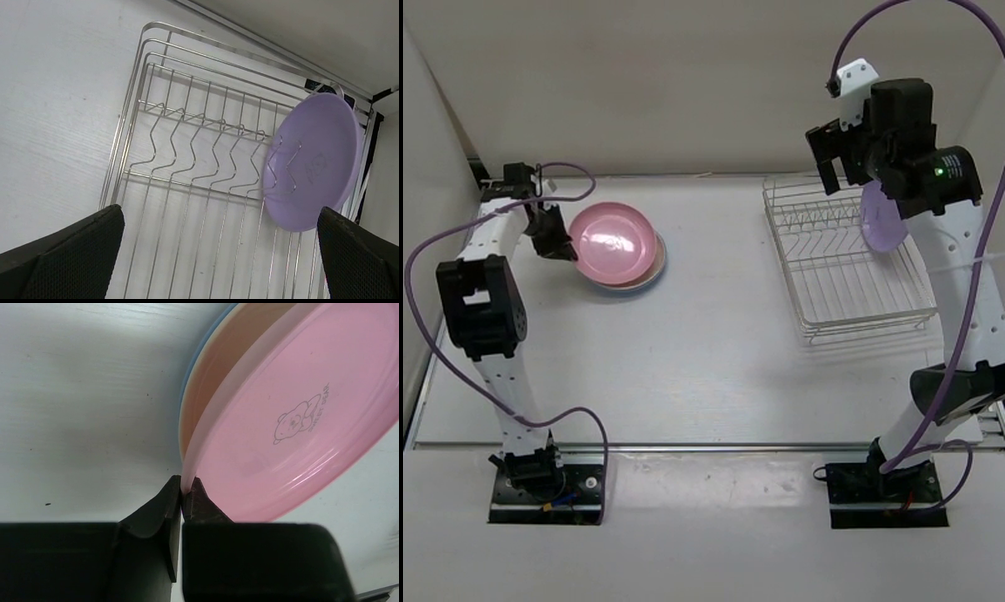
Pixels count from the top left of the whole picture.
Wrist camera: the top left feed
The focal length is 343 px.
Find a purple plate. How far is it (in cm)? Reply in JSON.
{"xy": [314, 170], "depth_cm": 48.6}
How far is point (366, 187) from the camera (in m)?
0.691
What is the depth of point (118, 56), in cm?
52.5
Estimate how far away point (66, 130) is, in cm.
48.7
